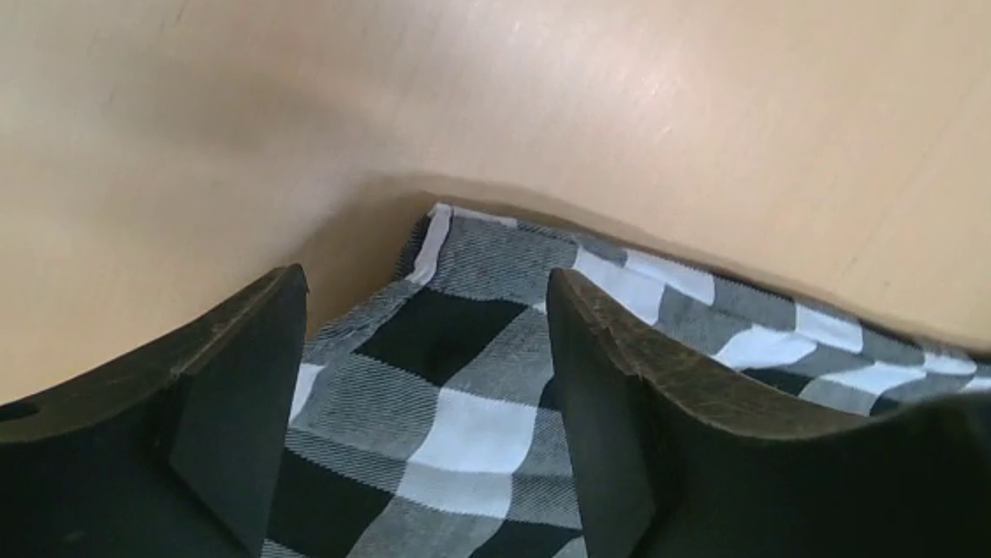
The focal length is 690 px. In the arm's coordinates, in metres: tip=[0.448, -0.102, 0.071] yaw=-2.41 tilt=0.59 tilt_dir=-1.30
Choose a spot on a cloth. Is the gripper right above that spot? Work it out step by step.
Cloth: pixel (425, 497)
Where the gripper would land: (381, 207)
Offset right in the image ≈ 0.009 m
Offset up in the image ≈ -0.099 m
Image right, in the arm's axes = (cos(yaw), sin(yaw)) = (cos(-2.41), sin(-2.41)) = (-0.744, -0.668)
Image up, in the arm's axes = (-sin(yaw), cos(yaw)) = (0.668, -0.744)
Move = offset right · image right + offset up · image up = 0.009 · (-0.744, -0.668) + (-0.099) · (0.668, -0.744) = (-0.073, 0.068) m
Goal = tip + move = (0.448, -0.102) + (-0.073, 0.068) = (0.375, -0.034) m
Length of the move = √((-0.073)² + 0.068²) = 0.100 m
Lined up (within 0.02 m)? 0.100 ≥ 0.02, so no
